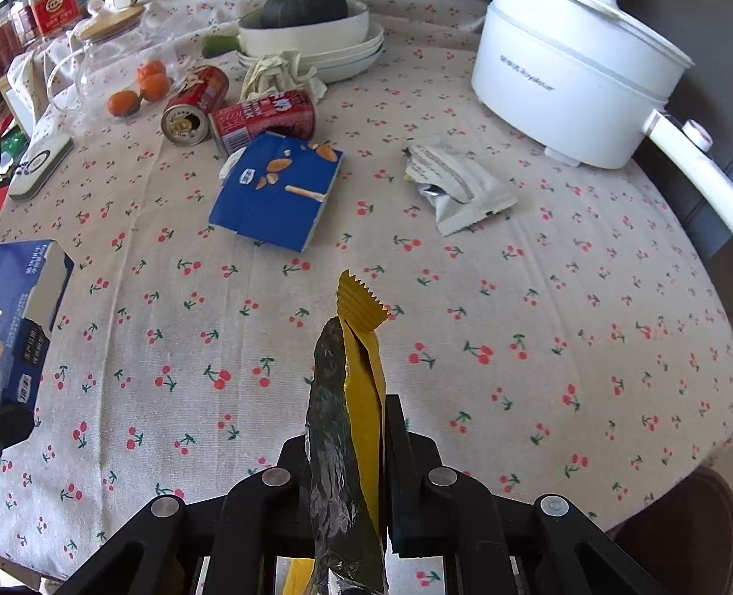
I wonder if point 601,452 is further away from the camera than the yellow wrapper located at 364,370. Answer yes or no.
Yes.
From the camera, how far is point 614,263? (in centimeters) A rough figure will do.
Estimated at 24 centimeters.
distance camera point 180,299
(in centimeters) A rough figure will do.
20 centimeters, roughly.
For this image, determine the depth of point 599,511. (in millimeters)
Looks like 142 millimeters.
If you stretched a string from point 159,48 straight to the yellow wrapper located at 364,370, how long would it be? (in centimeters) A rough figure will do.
Just about 49 centimeters.
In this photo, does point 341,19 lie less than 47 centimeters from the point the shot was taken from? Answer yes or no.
Yes.
